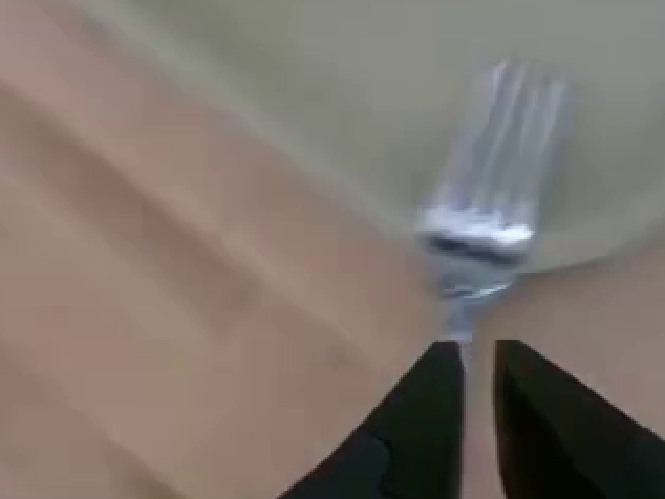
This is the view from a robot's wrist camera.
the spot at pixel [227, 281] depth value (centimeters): 24
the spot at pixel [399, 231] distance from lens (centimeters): 21
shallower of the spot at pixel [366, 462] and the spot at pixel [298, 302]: spot at pixel [366, 462]
